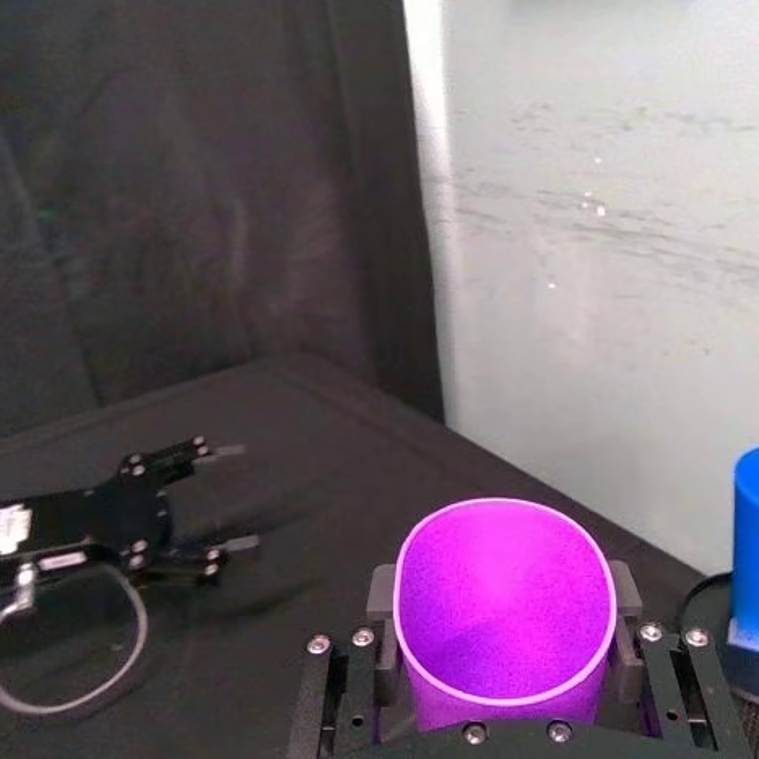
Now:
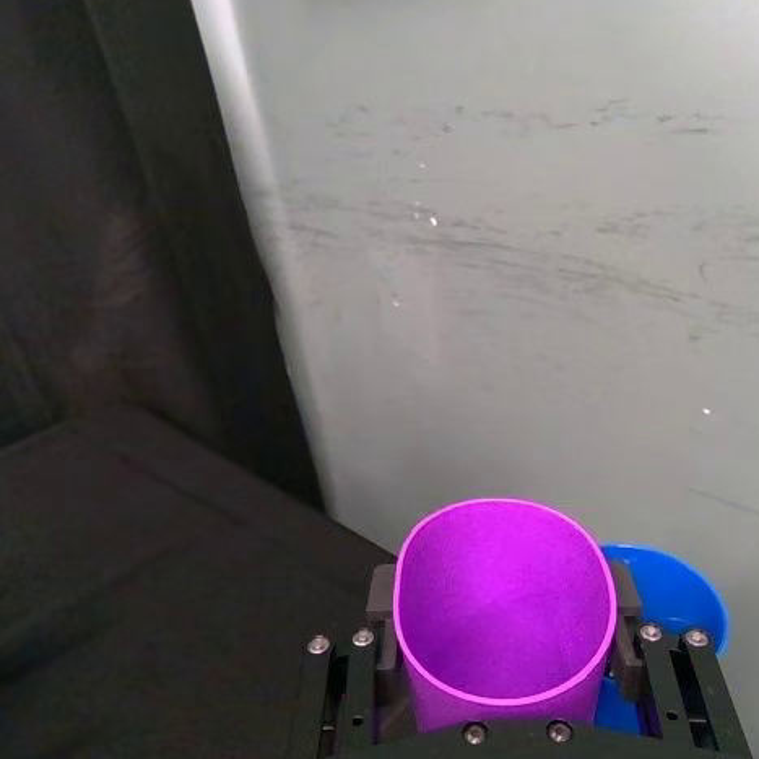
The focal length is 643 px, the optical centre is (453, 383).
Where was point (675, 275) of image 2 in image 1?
out of view
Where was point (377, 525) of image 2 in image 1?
hidden
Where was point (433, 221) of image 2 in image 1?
[600, 211]
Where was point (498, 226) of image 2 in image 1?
[664, 218]
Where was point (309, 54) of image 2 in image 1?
[503, 56]
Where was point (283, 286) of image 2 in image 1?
[443, 264]
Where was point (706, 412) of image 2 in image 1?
out of view
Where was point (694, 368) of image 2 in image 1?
out of view
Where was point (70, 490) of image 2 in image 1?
[272, 410]
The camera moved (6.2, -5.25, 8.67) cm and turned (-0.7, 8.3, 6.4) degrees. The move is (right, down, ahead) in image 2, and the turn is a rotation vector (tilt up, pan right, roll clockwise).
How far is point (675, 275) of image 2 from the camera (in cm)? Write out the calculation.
Match in image 1: out of view, so can't triangulate
Depth by eye: about 53.0 cm
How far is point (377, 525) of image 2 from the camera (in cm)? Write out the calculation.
Match in image 1: hidden, so can't triangulate
Depth by eye: about 108.8 cm
